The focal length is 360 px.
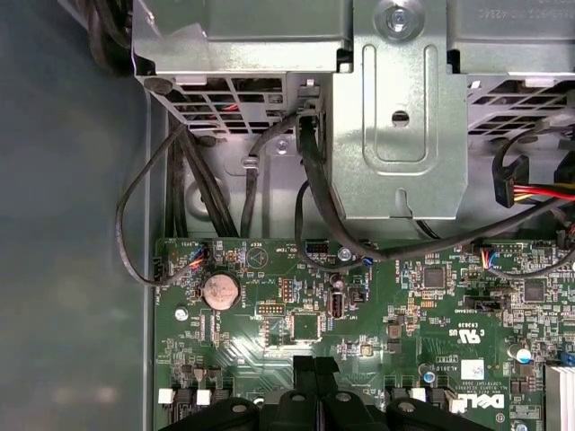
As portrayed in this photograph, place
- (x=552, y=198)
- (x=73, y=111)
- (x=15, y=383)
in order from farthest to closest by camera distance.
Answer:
(x=552, y=198) → (x=73, y=111) → (x=15, y=383)

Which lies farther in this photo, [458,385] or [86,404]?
[458,385]

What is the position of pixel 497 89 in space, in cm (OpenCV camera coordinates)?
(8.6, -5.4, 14.3)

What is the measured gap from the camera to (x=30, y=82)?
11.6 cm

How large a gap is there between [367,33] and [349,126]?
3.4cm

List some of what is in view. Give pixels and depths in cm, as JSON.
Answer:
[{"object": "metal drive cage", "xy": [395, 118], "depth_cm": 12.6}]

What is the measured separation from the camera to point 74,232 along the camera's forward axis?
0.14 metres

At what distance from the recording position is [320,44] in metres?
0.13

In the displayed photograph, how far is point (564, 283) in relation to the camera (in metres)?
0.20

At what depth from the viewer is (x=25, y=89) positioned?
114 mm

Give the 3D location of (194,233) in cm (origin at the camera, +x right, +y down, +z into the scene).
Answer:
(-5.8, 0.8, 22.6)

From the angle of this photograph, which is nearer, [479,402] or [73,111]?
[73,111]

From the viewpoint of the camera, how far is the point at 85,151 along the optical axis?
0.475 ft

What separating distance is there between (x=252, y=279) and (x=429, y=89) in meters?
0.13

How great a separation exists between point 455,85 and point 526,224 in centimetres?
13.7

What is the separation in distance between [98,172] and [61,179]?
2.4cm

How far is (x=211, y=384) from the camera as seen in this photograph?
0.665 feet

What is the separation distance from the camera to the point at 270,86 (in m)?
0.14
